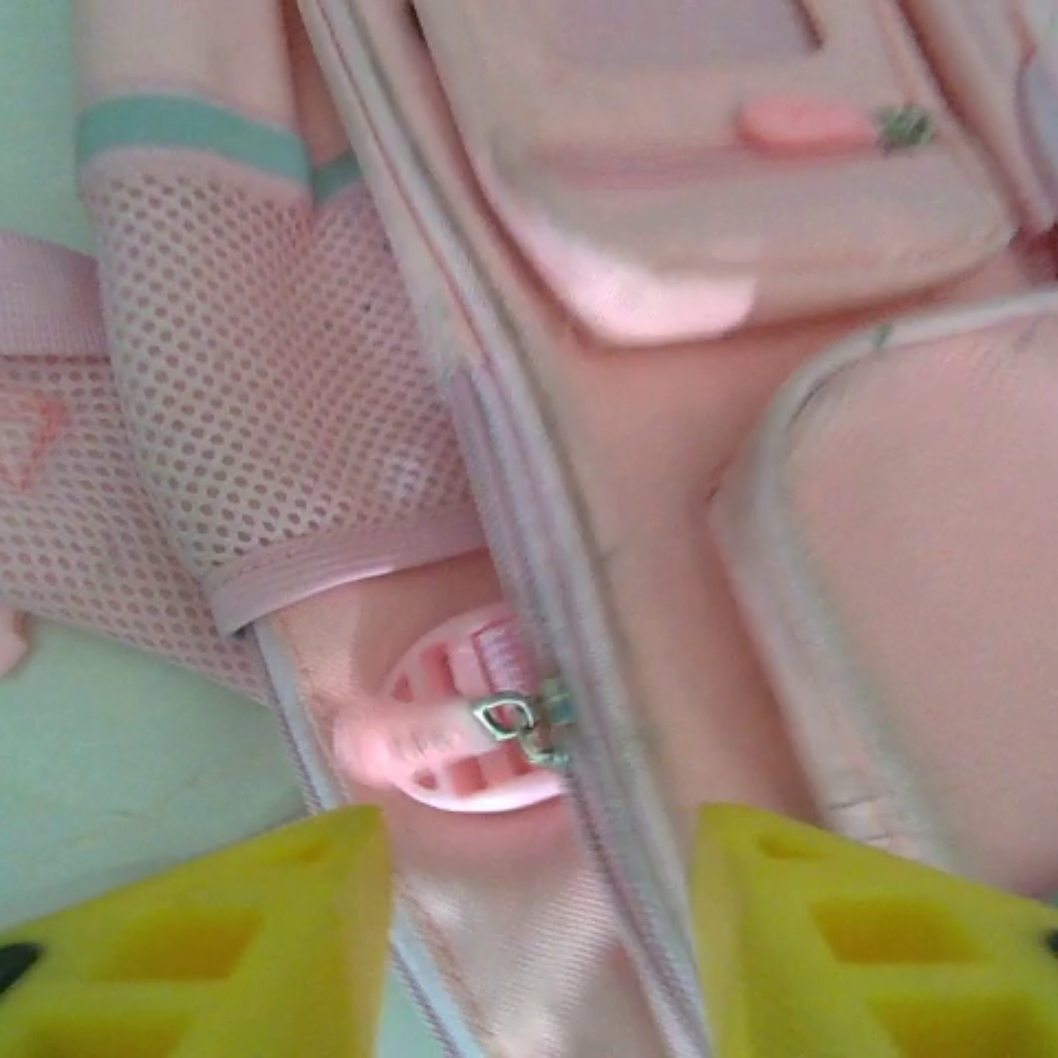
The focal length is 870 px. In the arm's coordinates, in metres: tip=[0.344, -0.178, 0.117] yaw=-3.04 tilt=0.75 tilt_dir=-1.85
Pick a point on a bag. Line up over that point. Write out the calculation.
Bag: pixel (239, 490)
Spot straight below the gripper: (438, 812)
Offset right in the picture ≈ -0.034 m
Offset up in the picture ≈ 0.054 m
Picture right, in the arm's axes = (cos(yaw), sin(yaw)) = (cos(-3.04), sin(-3.04)) = (-0.995, -0.101)
Picture up, in the arm's axes = (-sin(yaw), cos(yaw)) = (0.101, -0.995)
Move = offset right × picture right + offset up × picture up = -0.034 × (-0.995, -0.101) + 0.054 × (0.101, -0.995) = (0.039, -0.050) m
New position = tip + move = (0.344, -0.178) + (0.039, -0.050) = (0.383, -0.228) m
Distance to move = √(0.039² + (-0.050)²) = 0.063 m
Lined up before moving (within 0.02 m)? 0.063 ≥ 0.02, so no
